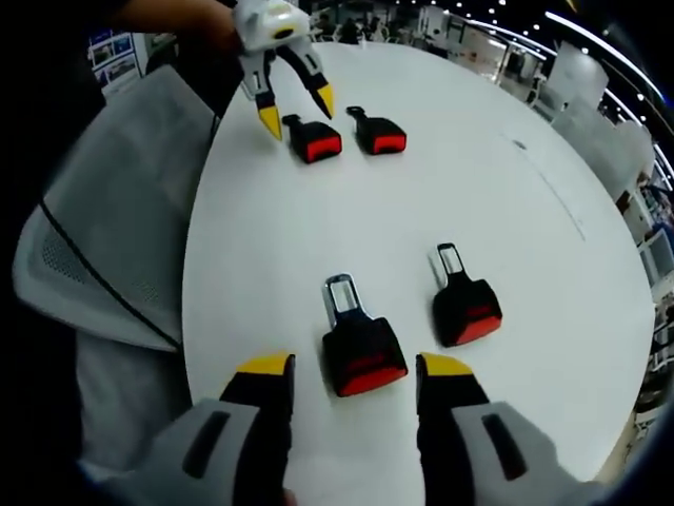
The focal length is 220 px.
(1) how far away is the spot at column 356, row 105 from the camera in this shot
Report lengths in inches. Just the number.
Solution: 13.5
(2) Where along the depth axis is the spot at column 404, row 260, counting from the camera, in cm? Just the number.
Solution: 19.2
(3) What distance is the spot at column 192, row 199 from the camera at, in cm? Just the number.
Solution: 26.0
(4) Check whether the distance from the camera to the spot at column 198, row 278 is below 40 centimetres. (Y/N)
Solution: Y
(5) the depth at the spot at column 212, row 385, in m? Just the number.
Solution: 0.136
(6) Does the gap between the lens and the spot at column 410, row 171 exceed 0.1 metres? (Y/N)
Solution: Y
